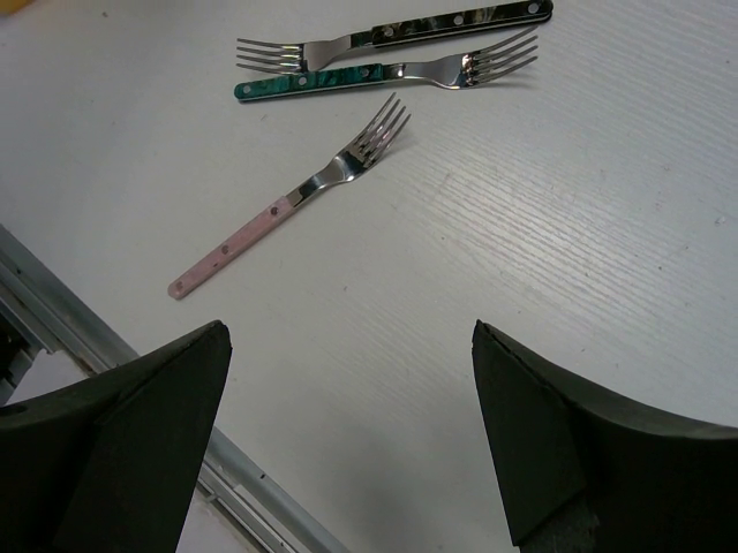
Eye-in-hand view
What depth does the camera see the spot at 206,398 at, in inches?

5.1in.

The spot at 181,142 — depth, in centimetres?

35.5cm.

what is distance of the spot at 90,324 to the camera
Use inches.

14.9in.

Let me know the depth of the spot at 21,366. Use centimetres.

37.4cm.

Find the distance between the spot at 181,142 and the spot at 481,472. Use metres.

0.323m.

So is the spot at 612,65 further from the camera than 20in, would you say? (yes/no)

No.

